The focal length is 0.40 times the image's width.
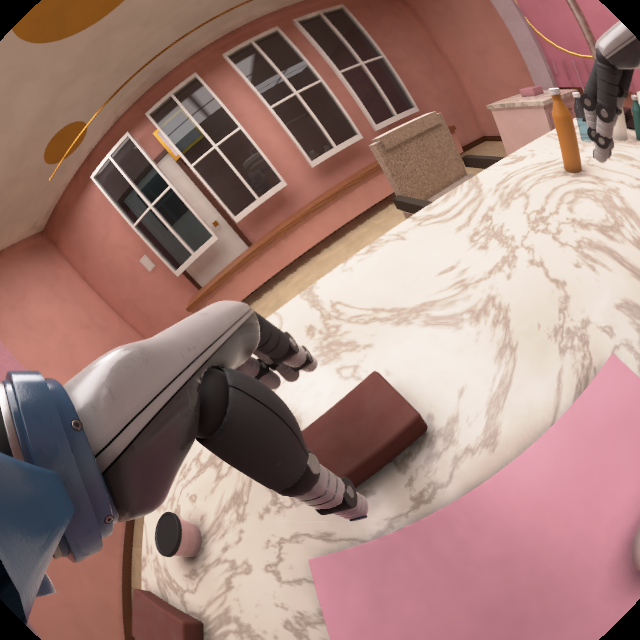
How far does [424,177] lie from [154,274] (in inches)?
130.08

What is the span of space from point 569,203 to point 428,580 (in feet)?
2.33

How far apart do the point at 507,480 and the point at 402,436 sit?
0.13 m

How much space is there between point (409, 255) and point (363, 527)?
1.739ft

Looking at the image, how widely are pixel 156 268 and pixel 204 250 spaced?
84.9cm

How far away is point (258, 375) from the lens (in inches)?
10.41

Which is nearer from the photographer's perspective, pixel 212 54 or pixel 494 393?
pixel 494 393

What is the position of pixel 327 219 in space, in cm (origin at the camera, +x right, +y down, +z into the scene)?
(8.5, -113.3, 273.5)

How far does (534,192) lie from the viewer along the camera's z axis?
0.42m

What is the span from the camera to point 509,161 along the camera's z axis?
577mm

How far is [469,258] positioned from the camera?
0.43m

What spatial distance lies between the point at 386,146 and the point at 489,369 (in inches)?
50.54

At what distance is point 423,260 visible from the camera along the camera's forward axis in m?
0.51

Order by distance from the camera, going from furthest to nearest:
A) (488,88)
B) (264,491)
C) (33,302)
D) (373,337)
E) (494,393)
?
(488,88) > (33,302) > (373,337) > (264,491) > (494,393)

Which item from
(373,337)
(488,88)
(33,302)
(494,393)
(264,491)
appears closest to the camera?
(494,393)

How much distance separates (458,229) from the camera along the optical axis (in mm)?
508

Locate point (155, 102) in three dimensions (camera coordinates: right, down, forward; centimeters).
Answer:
(-195.2, -258.1, 178.9)

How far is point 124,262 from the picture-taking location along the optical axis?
2.70 meters

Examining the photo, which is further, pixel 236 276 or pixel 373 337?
pixel 236 276

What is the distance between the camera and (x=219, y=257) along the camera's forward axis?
9.948 ft

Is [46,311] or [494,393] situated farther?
[46,311]

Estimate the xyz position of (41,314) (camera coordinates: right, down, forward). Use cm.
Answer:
(-326.1, -6.4, 170.6)

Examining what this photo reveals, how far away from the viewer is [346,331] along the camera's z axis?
1.640ft
